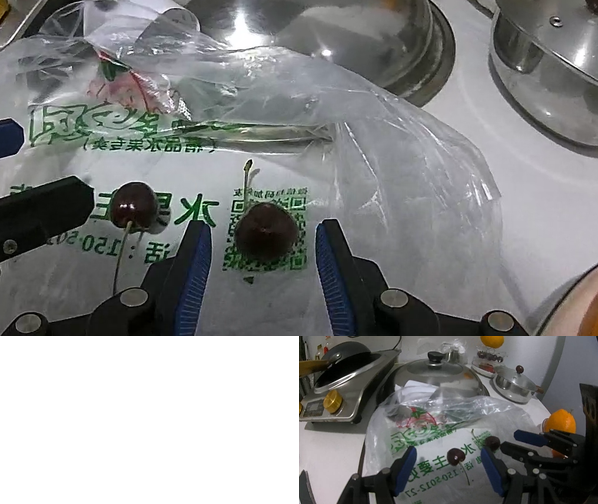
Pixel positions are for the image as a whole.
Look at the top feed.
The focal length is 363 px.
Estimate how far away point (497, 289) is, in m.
0.139
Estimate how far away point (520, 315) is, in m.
0.126
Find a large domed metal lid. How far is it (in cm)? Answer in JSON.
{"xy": [297, 2], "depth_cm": 23.4}
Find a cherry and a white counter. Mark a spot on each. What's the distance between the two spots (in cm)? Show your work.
Cherry: pixel (266, 229), depth ≈ 15.4 cm
White counter: pixel (562, 196), depth ≈ 16.7 cm
Difference across the image ≈ 18.6 cm
Depth difference = 16.7 - 15.4 = 1.3 cm
Distance = √(difference across the image² + depth difference²) = √(18.6² + 1.3²) = 18.6 cm
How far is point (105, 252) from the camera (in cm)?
17.2
